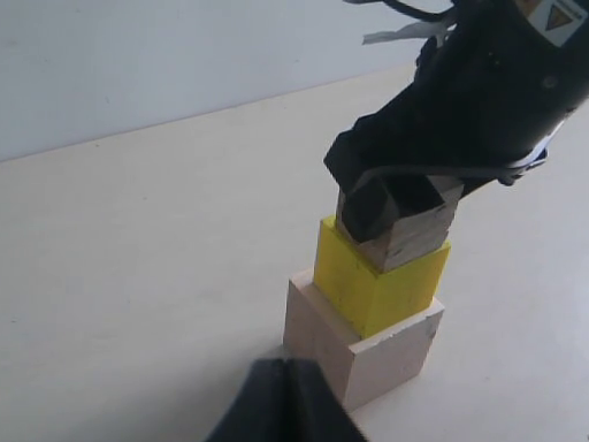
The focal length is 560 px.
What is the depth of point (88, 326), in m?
0.463
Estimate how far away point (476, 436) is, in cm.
41.4
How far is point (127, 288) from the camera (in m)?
0.495
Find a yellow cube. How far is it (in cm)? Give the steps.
Position in the image: (372, 299)
Edges: (315, 270), (433, 296)
Span in the image = √((433 - 315)² + (296 - 270)²) = 121 px
Real span ≈ 8.0 cm
Depth = focal length · real span / span in the image = 560 · 8.0 / 121 = 37.0 cm
